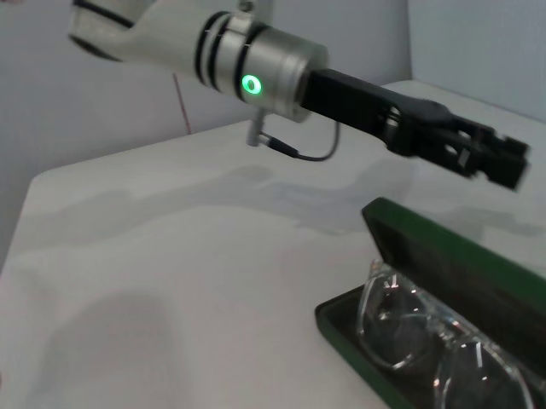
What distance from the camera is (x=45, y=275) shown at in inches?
17.90

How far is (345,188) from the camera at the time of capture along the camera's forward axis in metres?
0.52

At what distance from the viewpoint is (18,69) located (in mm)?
643

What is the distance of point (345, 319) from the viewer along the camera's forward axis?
1.070ft

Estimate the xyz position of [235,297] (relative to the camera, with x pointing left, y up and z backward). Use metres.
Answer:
(0.032, -0.069, -0.388)

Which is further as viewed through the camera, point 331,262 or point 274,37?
point 331,262

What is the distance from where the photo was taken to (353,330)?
0.32 meters

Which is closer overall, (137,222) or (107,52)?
(107,52)

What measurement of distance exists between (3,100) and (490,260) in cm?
62.0

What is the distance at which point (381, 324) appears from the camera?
1.038 feet

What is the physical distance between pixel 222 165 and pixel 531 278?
42.2cm

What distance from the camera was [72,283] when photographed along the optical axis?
1.436ft

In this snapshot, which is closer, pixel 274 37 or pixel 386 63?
pixel 274 37

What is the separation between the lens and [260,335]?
1.141 feet

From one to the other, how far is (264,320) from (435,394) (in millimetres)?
129

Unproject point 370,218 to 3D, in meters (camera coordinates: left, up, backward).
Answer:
(-0.057, -0.007, -0.319)

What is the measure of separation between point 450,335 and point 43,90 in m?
0.58
